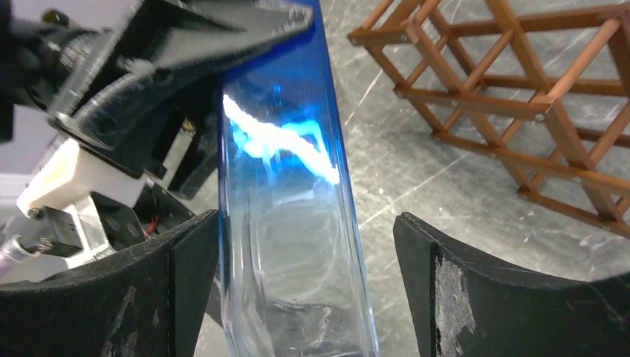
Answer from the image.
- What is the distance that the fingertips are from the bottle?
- 1.7 cm
